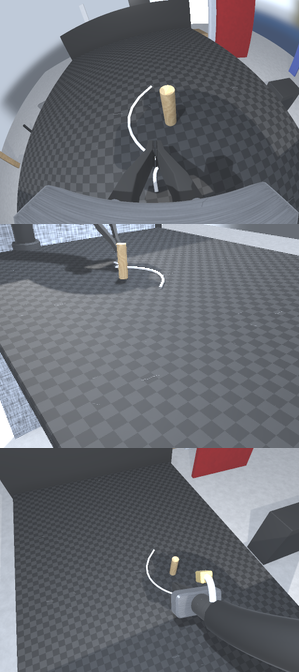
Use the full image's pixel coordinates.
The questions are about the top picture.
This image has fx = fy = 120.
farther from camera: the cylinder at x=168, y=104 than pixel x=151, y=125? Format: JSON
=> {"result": false}
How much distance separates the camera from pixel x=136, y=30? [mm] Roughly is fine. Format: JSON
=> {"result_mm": 626}
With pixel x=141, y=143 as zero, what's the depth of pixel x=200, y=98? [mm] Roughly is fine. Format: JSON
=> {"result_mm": 39}
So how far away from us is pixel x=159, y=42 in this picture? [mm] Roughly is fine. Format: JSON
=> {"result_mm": 505}
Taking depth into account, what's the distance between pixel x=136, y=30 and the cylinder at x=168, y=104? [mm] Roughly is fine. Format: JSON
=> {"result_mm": 663}
